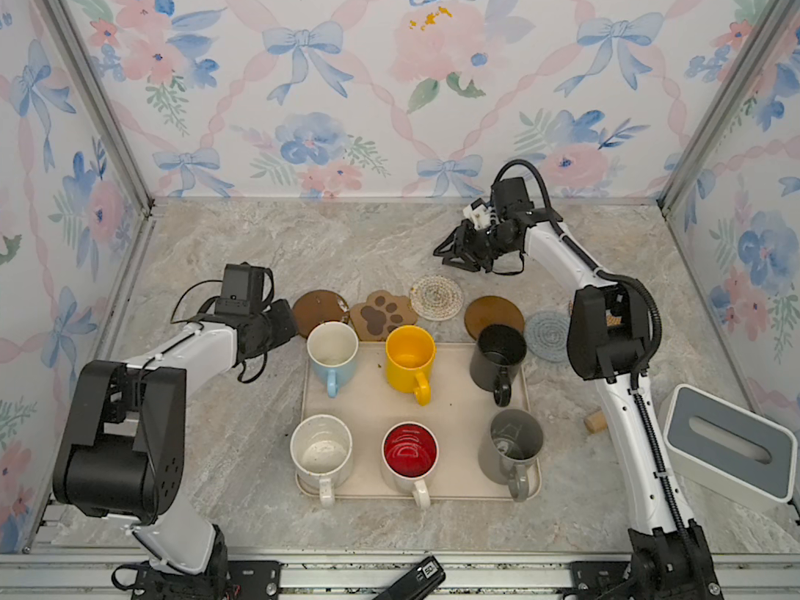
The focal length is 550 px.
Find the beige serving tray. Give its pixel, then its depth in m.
(368, 399), 0.953 m
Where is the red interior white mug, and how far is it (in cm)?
(410, 450), 86.4 cm
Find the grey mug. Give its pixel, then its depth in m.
(511, 440), 0.874 m
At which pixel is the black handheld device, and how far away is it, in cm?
(427, 573), 73.5 cm
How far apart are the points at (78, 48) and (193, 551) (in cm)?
83.5
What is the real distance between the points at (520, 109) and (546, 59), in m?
0.11
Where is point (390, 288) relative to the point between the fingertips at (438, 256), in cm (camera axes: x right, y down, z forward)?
-10.0, 6.4, -3.4
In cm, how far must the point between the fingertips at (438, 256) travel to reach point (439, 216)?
12.9
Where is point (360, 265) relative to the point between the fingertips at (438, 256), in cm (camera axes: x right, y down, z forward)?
-16.0, 1.8, 0.4
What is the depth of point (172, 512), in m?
0.56
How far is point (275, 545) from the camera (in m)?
0.80
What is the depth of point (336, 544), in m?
0.80
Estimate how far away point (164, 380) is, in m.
0.49
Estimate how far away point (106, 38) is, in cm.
96.5
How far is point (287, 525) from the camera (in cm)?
81.0
